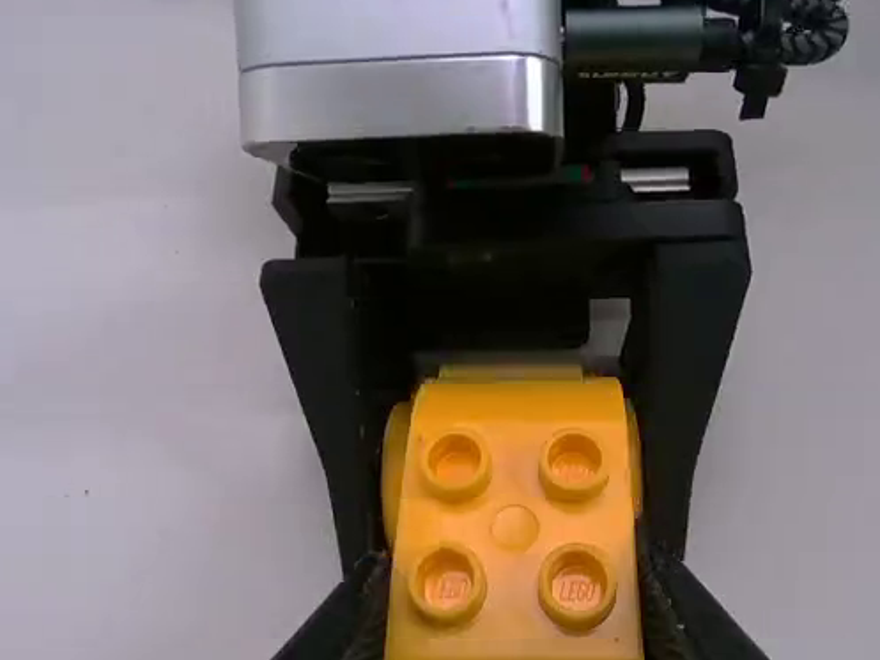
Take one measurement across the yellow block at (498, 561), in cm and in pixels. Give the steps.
Real size ≈ 3.1 cm
Opposite edges: (395, 561), (634, 561)
Size in pixels = 634 − 395 = 239 px
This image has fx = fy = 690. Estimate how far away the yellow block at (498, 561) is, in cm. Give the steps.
Depth = focal length × real size / size in pixels = 690 × 3.1 / 239 = 8.9 cm
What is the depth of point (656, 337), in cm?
13.6
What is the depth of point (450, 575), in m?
0.088
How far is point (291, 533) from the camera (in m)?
0.172
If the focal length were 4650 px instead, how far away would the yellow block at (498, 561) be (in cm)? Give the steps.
Depth = focal length × real size / size in pixels = 4650 × 3.1 / 239 = 60.3 cm
